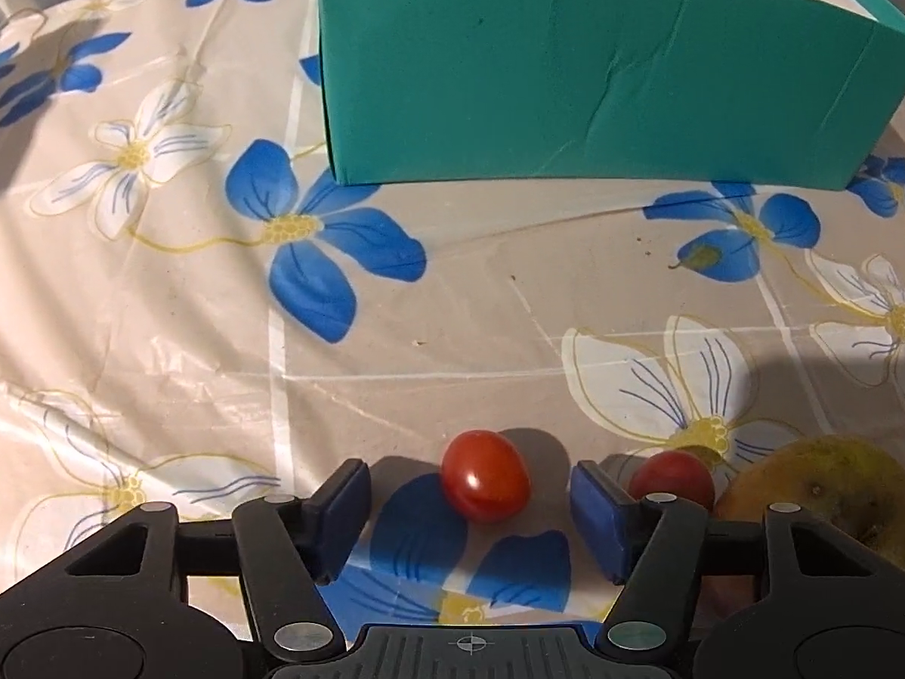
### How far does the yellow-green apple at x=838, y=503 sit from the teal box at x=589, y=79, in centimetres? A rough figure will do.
17 centimetres

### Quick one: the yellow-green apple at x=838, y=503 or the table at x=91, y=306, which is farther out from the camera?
The table

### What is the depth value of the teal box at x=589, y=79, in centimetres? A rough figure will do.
19 centimetres

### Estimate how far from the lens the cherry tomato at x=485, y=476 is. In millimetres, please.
149 millimetres

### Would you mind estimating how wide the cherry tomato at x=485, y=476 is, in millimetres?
24 millimetres

